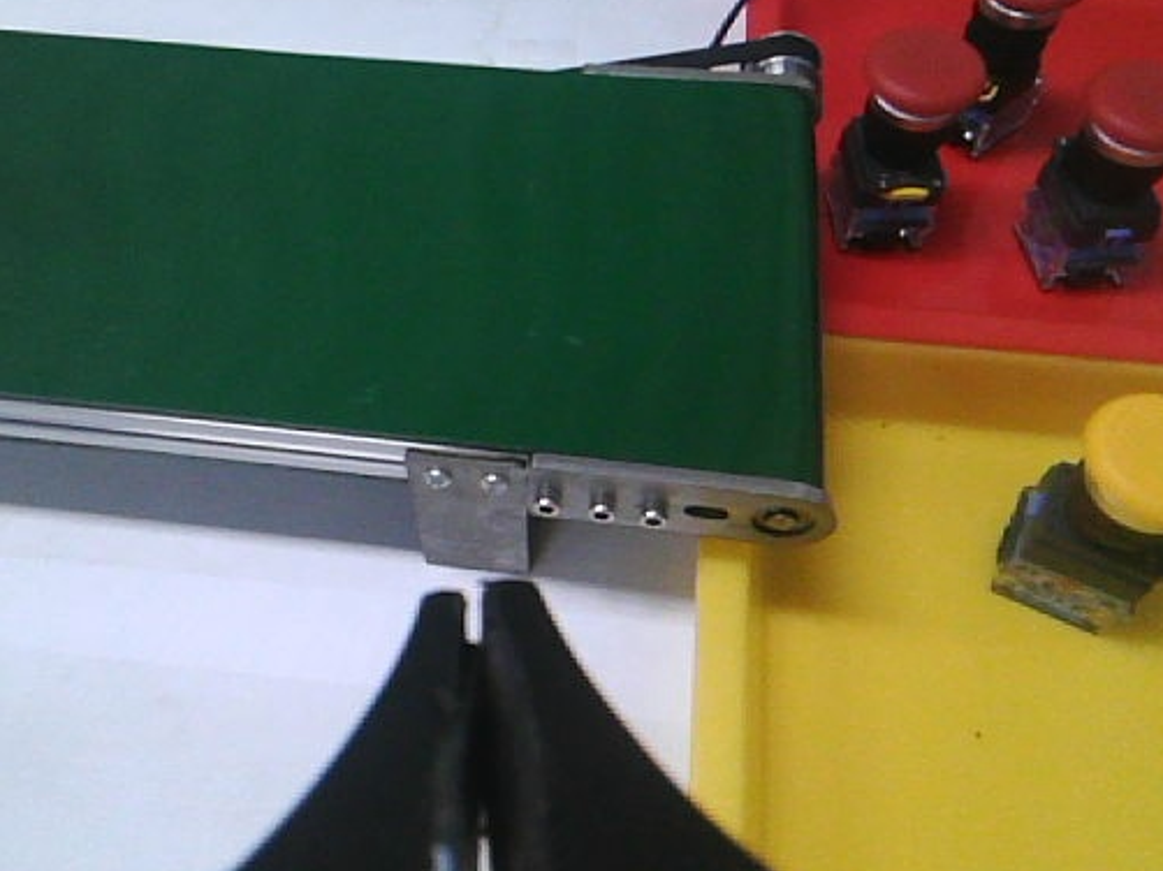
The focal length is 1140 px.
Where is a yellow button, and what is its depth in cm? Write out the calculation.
Position in the image: (1150, 443)
Edges: (1151, 394), (1151, 531)
Size in pixels = 531 - 394 = 137 px
Actual size ≈ 3.7 cm
Depth = focal length * actual size / size in pixels = 1140 * 3.7 / 137 = 30.8 cm
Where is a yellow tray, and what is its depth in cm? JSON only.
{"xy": [964, 767], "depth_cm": 32.0}
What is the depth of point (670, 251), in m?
0.341
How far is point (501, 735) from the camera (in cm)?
8.8
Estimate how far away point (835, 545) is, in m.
0.360
